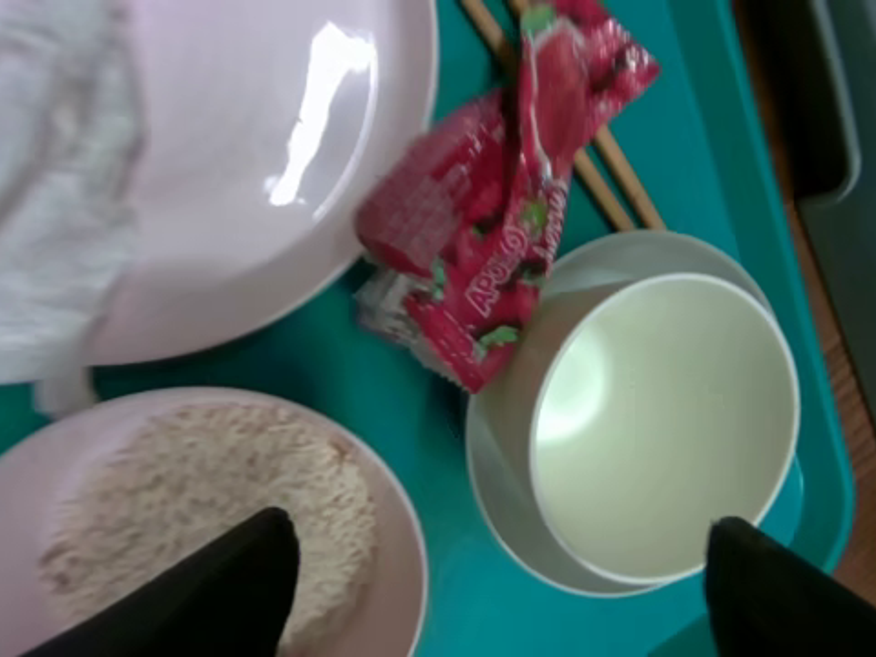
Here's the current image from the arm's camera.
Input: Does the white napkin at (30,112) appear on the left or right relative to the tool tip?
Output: left
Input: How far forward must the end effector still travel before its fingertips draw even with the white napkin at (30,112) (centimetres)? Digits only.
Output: 7.9
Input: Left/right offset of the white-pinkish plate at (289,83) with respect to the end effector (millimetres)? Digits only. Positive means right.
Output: -66
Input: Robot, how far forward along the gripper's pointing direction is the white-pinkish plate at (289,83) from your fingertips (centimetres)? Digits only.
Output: 12.6
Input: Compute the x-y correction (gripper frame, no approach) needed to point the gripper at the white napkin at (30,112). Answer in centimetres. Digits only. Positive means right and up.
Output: [-11.4, 5.7]
